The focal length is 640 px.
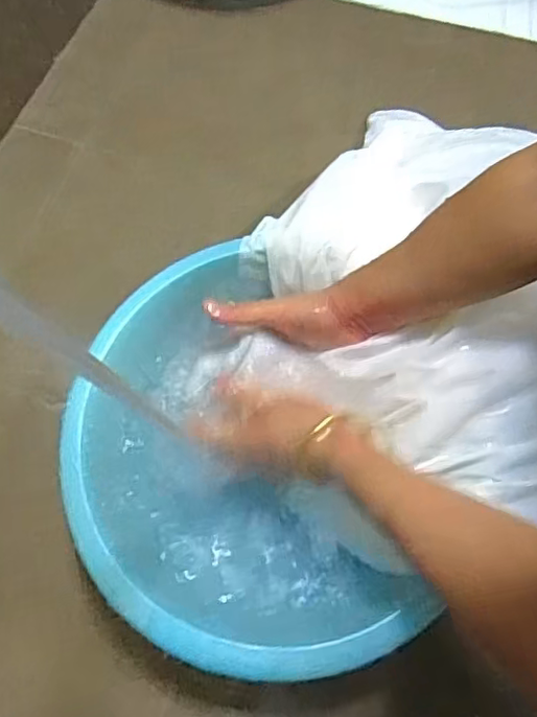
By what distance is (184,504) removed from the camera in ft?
1.92

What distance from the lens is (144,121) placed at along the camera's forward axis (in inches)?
31.58

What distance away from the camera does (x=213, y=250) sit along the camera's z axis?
1.905 ft

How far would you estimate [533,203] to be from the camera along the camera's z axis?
0.39 metres

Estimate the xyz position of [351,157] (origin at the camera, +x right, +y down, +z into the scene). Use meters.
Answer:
(0.092, -0.222, 0.671)

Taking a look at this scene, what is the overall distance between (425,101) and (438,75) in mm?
44

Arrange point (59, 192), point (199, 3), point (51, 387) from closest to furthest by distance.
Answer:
point (51, 387) → point (59, 192) → point (199, 3)

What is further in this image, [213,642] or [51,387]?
[51,387]

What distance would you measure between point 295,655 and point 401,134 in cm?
52.9

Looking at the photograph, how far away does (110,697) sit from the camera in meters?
0.59

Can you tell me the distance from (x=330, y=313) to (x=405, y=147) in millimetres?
259

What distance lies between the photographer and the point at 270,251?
1.879 feet

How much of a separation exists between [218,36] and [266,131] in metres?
0.16

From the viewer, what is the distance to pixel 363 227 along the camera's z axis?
0.57 meters

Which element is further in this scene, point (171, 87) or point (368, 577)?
point (171, 87)

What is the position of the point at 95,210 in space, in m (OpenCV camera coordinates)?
(-0.206, -0.180, 0.760)

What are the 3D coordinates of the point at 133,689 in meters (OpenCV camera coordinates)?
(-0.113, 0.276, 0.594)

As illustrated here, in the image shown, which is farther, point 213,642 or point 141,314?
point 141,314

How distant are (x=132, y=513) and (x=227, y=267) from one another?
226mm

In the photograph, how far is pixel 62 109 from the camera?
785mm

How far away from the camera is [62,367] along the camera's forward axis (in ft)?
2.23

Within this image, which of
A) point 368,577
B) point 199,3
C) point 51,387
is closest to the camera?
point 368,577

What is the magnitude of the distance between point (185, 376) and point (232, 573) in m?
0.17
